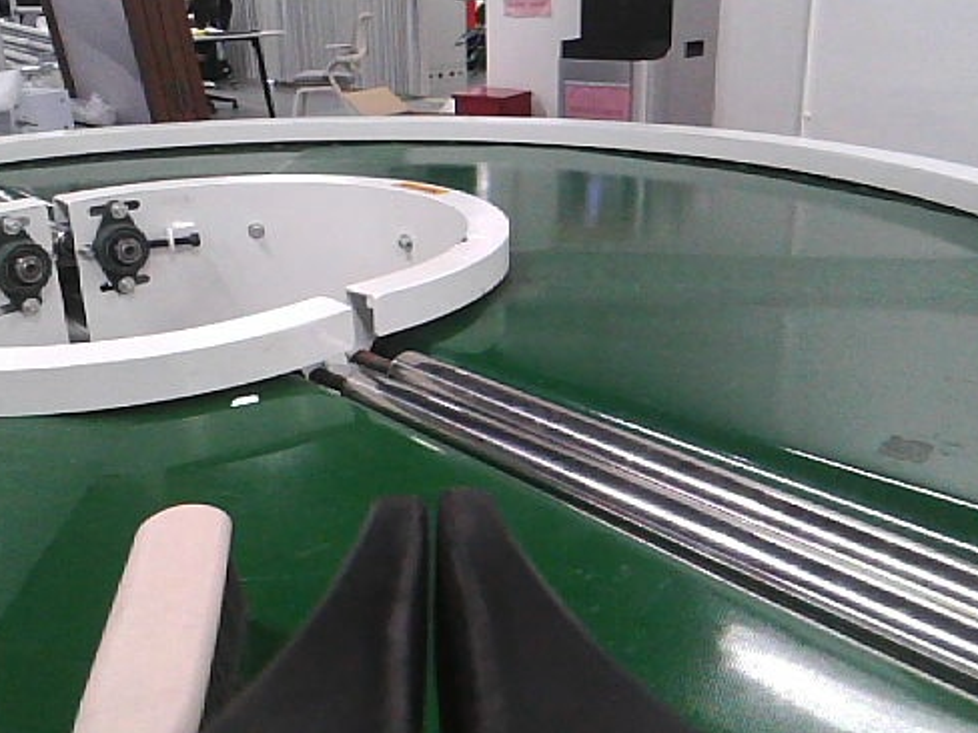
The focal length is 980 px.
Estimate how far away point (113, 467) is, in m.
0.56
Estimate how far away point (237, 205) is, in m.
1.16
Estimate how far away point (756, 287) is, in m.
0.83
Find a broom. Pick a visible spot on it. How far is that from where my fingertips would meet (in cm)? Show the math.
Where the fingertips would meet: at (426, 566), depth ~ 12.0 cm
Broom: at (153, 661), depth ~ 30.9 cm
Ahead = object depth - fingertip depth = 30.9 - 12.0 = 18.9 cm
Right of the fingertips ~ -8.5 cm
Down from the fingertips ~ 7.7 cm
Total distance = sqrt(ahead**2 + right**2 + down**2) = sqrt(18.9**2 + (-8.5)**2 + 7.7**2) = 22.1 cm
